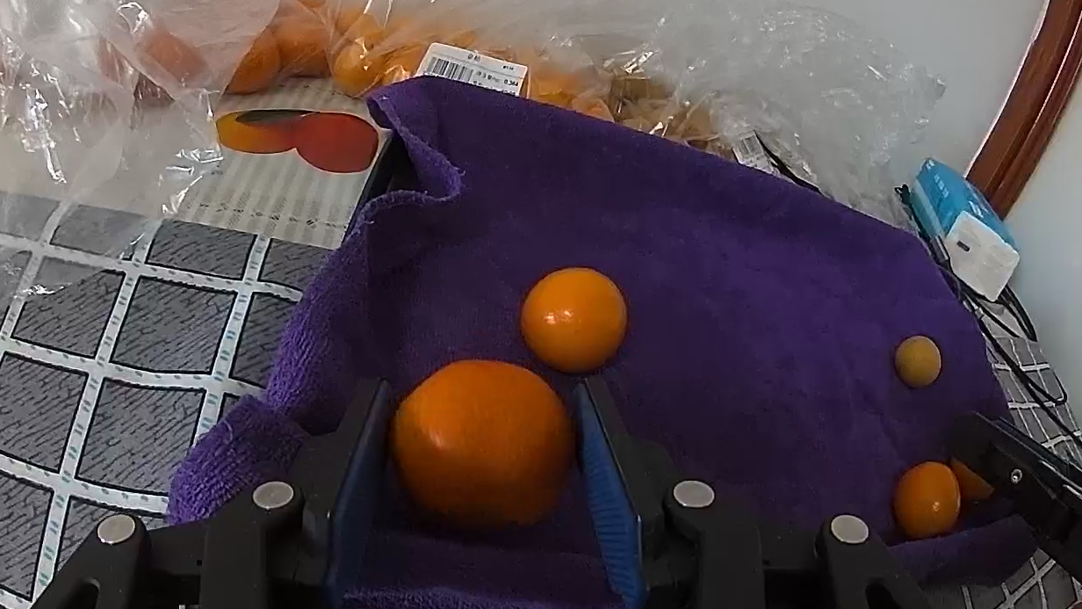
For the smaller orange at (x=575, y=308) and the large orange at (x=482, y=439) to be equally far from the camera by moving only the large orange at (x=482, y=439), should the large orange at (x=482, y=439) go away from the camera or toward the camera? away from the camera
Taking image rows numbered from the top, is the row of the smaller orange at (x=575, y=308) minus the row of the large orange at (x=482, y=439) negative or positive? negative
